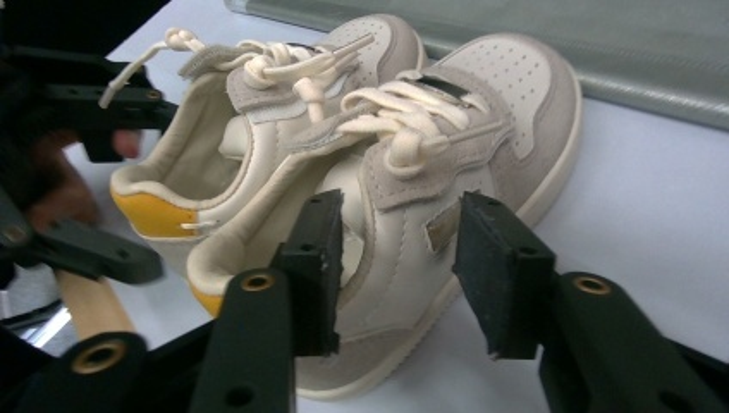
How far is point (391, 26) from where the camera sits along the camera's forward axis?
0.174m

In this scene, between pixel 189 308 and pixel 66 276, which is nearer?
pixel 189 308

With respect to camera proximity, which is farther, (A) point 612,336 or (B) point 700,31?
(B) point 700,31

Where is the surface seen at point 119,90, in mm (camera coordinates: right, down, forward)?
(-122, -59, 185)

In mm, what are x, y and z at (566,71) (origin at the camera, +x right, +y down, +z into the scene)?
(77, -51, 140)

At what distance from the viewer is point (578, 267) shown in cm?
12.8

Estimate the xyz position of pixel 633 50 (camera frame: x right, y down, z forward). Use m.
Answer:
(0.119, -0.069, 0.162)

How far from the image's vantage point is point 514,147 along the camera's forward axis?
12.9cm

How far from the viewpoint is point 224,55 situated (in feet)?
0.481

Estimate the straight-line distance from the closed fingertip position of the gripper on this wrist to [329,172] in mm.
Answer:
28

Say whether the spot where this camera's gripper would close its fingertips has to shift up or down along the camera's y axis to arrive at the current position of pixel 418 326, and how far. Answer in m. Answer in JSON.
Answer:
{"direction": "down", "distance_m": 0.032}

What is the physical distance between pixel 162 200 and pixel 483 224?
0.116 meters

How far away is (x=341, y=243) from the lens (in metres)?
0.094

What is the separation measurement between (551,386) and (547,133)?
0.298 ft

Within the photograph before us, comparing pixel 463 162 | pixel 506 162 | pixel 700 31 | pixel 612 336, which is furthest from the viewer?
pixel 700 31

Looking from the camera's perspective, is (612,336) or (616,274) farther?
(616,274)

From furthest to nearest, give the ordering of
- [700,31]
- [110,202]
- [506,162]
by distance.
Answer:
[110,202] > [700,31] > [506,162]

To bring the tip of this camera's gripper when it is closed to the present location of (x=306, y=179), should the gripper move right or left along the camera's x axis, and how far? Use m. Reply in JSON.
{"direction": "left", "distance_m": 0.027}

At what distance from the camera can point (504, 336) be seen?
75 millimetres

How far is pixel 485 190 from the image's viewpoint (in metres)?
0.107

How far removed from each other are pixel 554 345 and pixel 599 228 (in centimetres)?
8.3

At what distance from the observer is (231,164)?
16.7 centimetres

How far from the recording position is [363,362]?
11.8 cm

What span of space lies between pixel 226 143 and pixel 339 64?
0.195 ft

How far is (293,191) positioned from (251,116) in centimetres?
3.8

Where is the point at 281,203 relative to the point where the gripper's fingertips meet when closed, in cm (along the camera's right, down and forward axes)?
(-3.5, -0.9, 0.8)

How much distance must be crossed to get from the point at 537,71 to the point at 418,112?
58 millimetres
